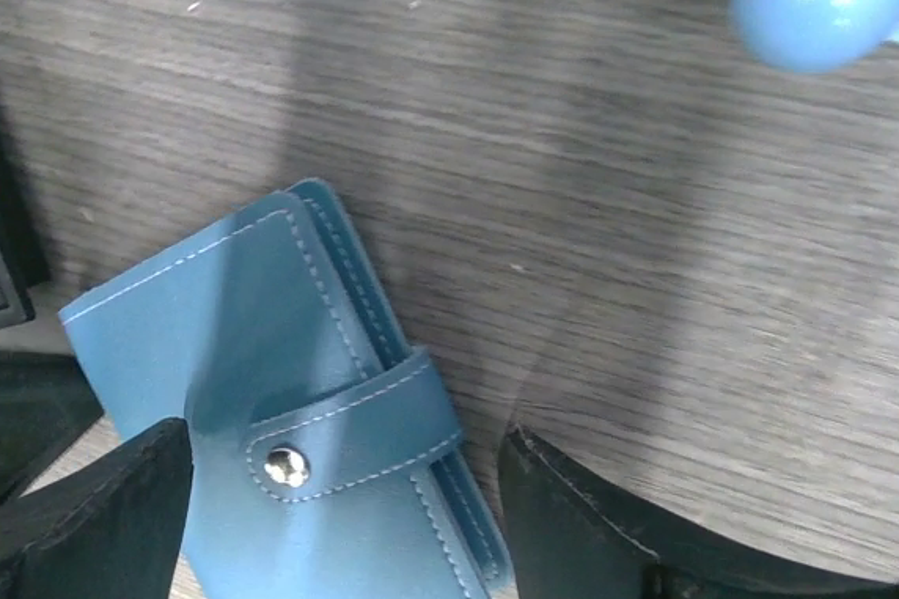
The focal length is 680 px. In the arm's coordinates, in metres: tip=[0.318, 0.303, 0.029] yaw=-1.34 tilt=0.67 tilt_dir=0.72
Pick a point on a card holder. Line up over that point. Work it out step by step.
Card holder: at (239, 335)
Where the gripper would land: (343, 437)
Gap right in the image: about -0.020 m
Gap up in the image: about 0.022 m
Image right, in the arm's axes = (cos(yaw), sin(yaw)) = (cos(-1.34), sin(-1.34)) = (0.229, -0.973)
Image up, in the arm's axes = (-sin(yaw), cos(yaw)) = (0.973, 0.229)
Move = gap right * image right + gap up * image up = -0.020 * (0.229, -0.973) + 0.022 * (0.973, 0.229) = (0.017, 0.024) m
Target = tip + move = (0.318, 0.303) + (0.017, 0.024) = (0.335, 0.327) m
Distance to move = sqrt(0.017^2 + 0.024^2) = 0.029 m
Lined up already (within 0.02 m)? 0.029 >= 0.02, so no
